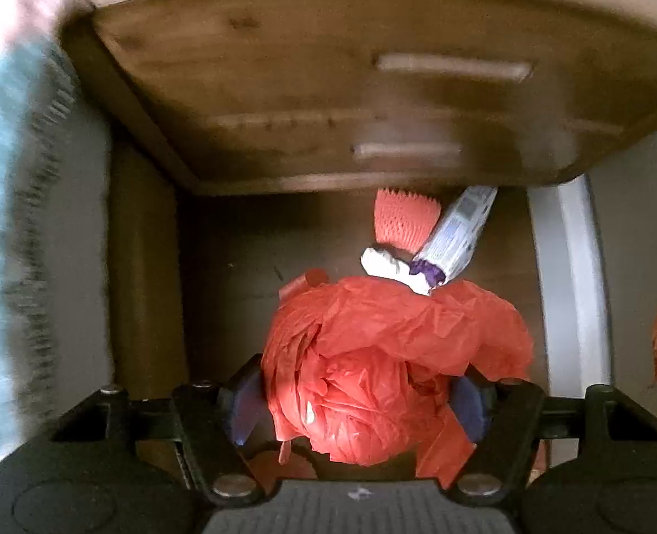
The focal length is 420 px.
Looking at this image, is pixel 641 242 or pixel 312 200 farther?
pixel 312 200

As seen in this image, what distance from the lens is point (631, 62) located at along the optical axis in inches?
9.56

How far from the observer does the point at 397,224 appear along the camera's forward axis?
24.02 inches

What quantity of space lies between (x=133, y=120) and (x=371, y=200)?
1.270ft

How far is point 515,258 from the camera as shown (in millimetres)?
633

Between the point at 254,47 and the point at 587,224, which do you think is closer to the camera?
the point at 254,47

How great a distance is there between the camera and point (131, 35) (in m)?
0.22

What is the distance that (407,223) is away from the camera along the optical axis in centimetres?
61.0

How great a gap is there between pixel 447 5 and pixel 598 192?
0.43 meters

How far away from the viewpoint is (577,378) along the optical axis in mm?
550

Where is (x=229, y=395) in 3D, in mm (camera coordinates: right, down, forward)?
(-25, 32, 100)

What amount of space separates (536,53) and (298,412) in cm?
29.6

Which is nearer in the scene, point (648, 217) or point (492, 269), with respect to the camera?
point (648, 217)

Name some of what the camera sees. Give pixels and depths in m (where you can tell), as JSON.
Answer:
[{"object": "white tissue", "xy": [386, 262], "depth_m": 0.600}, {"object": "orange foam net", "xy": [406, 223]}, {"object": "white-purple packet", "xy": [459, 234], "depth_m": 0.592}, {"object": "crumpled orange bag", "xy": [395, 365]}]

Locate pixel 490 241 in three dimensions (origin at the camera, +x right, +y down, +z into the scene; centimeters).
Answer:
(26.1, -4.1, 63.6)

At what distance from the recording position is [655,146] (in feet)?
1.23

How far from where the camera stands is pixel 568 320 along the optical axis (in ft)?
1.84

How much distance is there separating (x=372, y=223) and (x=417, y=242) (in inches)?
2.94
